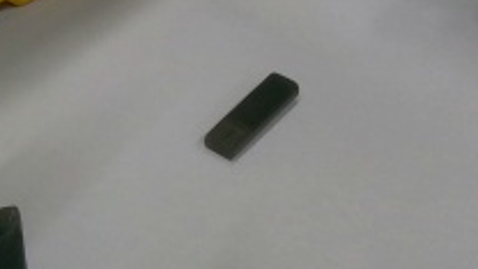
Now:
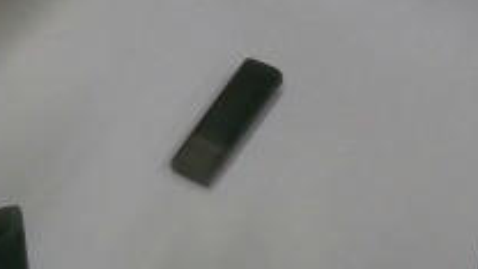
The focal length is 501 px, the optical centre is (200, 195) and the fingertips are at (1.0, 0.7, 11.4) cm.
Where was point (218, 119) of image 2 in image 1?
[243, 111]
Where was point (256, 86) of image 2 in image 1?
[277, 93]
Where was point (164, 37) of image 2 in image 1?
[207, 53]
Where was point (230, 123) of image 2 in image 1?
[253, 115]
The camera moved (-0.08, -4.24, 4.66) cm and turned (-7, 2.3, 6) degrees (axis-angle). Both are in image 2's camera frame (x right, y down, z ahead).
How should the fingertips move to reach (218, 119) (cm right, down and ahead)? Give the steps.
In image 1: (243, 111)
Lens distortion: small
With the camera's turn undone = (243, 111) rotated by (7, -2.3, -6) degrees = (211, 44)
Parallax in y = 44 − 119 = -75 px
Pixels from centre = 44 − 195 = -151 px
Depth = (focal length × move down − pixels from centre × move ahead) / parallax = (501 × (-4.24) − (-151) × 4.66) / (-75) = (-2124.24 − (-703.66)) / (-75) = -1420.58 / (-75) = 18.9 cm
Right of the camera = (x − centre x) × depth / focal length = (218 − 200) × 18.9 / 501 = 0.7 cm
Down from the camera = (y − centre y) × depth / focal length = (119 − 195) × 18.9 / 501 = -2.9 cm
From the fingertips = (right, down, depth) − fingertips = (0.7, -2.9, 18.9) − (1.0, 0.7, 11.4) = (-0.3, -3.6, 7.5) cm
Is that point where the fingertips would close? no
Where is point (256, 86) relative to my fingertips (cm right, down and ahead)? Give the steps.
In image 1: (277, 93)
Lens distortion: small
With the camera's turn undone = (277, 93) rotated by (7, -2.3, -6) degrees = (244, 21)
Parallax in y = 21 − 86 = -65 px
Pixels from centre = 21 − 195 = -174 px
Depth = (focal length × move down − pixels from centre × move ahead) / parallax = (501 × (-4.24) − (-174) × 4.66) / (-65) = (-2124.24 − (-810.84)) / (-65) = -1313.4 / (-65) = 20.2 cm
Right of the camera = (x − centre x) × depth / focal length = (256 − 200) × 20.2 / 501 = 2.3 cm
Down from the camera = (y − centre y) × depth / focal length = (86 − 195) × 20.2 / 501 = -4.4 cm
From the fingertips = (right, down, depth) − fingertips = (2.3, -4.4, 20.2) − (1.0, 0.7, 11.4) = (1.3, -5.1, 8.8) cm
Is that point where the fingertips would close? no
